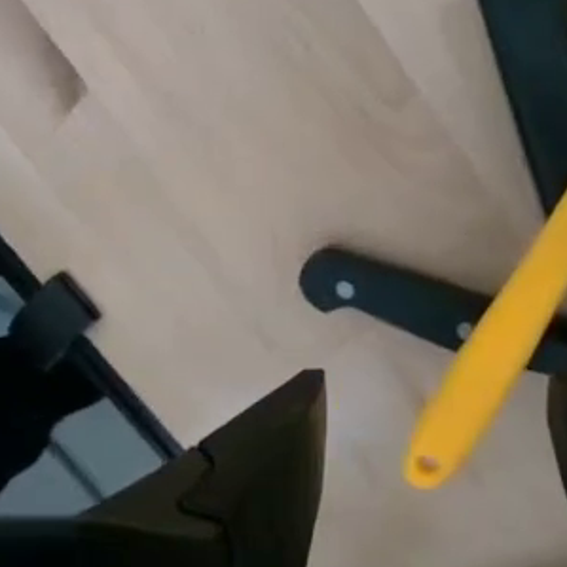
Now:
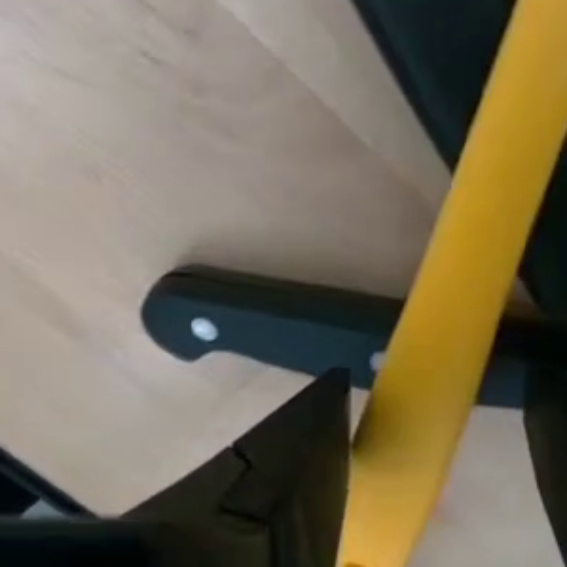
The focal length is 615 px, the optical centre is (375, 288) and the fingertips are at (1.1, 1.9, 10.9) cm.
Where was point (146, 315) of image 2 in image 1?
[304, 273]
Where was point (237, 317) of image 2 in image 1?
[374, 285]
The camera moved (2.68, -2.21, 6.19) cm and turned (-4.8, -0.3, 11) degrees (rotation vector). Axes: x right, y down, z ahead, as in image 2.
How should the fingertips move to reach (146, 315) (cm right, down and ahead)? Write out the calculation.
Match in image 1: (304, 273)
Lens distortion: small
Without the rotation = (304, 273) rotated by (4.8, 0.3, -11) degrees = (300, 235)
Disparity in x = 300 - 146 = 154 px
Pixels from centre = 300 - 375 = -75 px
Depth = (focal length · move right - pixels from centre · move ahead) / disparity = (615 · 2.68 - (-75) · 6.19) / 154 = (1648.2 - (-464.25)) / 154 = 2112.45 / 154 = 13.7 cm
Right of the camera = (x - centre x) · depth / focal length = (146 - 375) · 13.7 / 615 = -5.1 cm
Down from the camera = (y - centre y) · depth / focal length = (315 - 288) · 13.7 / 615 = 0.6 cm
Offset = (right, down, depth) - fingertips = (-5.1, 0.6, 13.7) - (1.1, 1.9, 10.9) = (-6.2, -1.3, 2.8) cm
Would the fingertips close on that exact spot? no
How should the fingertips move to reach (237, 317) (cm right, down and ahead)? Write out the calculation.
Match in image 1: (374, 285)
Lens distortion: small
Without the rotation = (374, 285) rotated by (4.8, 0.3, -11) degrees = (372, 234)
Disparity in x = 372 - 237 = 135 px
Pixels from centre = 372 - 375 = -3 px
Depth = (focal length · move right - pixels from centre · move ahead) / disparity = (615 · 2.68 - (-3) · 6.19) / 135 = (1648.2 - (-18.57)) / 135 = 1666.77 / 135 = 12.3 cm
Right of the camera = (x - centre x) · depth / focal length = (237 - 375) · 12.3 / 615 = -2.8 cm
Down from the camera = (y - centre y) · depth / focal length = (317 - 288) · 12.3 / 615 = 0.6 cm
Offset = (right, down, depth) - fingertips = (-2.8, 0.6, 12.3) - (1.1, 1.9, 10.9) = (-3.9, -1.3, 1.4) cm
Would the fingertips close on that exact spot? no
